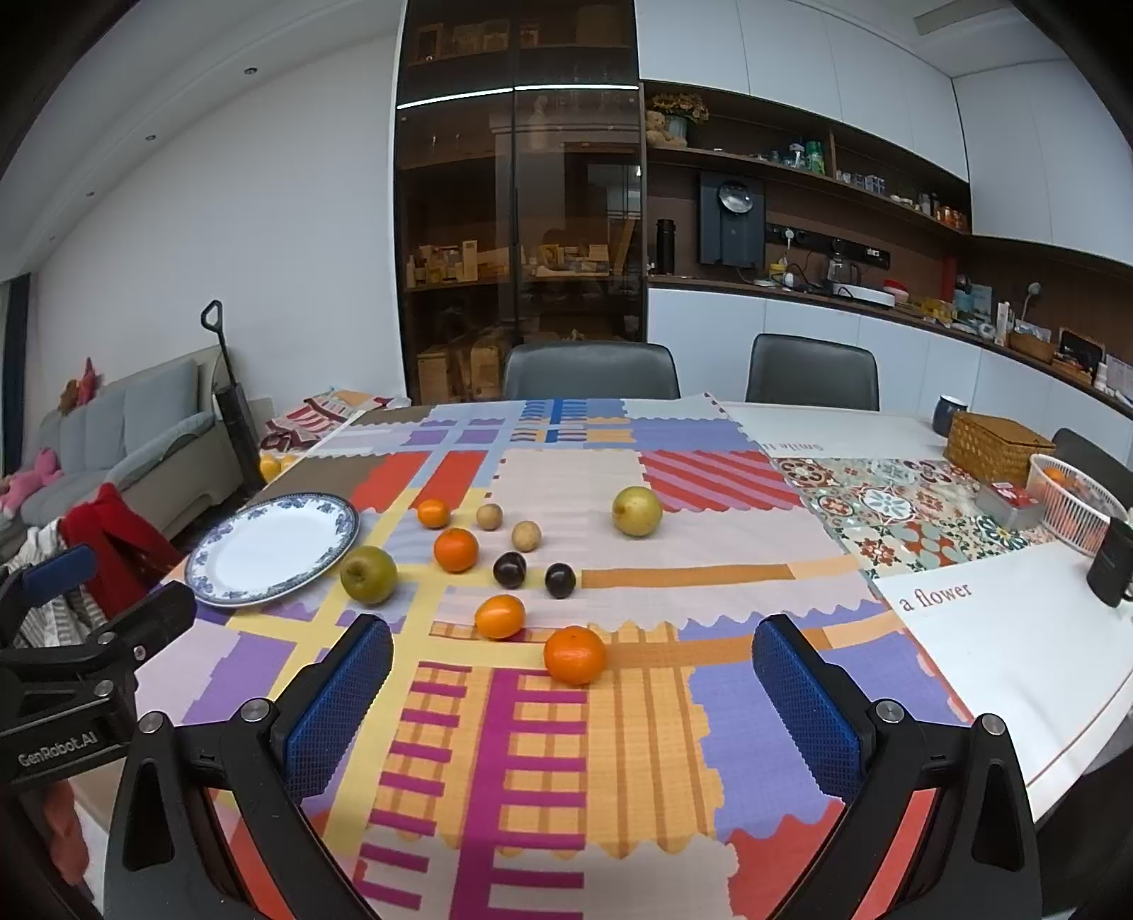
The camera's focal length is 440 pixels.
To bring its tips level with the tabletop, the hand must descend 14.5 cm.
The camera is 23.7 cm above the tabletop.
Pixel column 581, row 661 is 2.6 cm above the tabletop.
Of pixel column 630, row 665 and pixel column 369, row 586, pixel column 630, row 665 is lower.
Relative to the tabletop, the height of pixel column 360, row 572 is 3.5 cm.
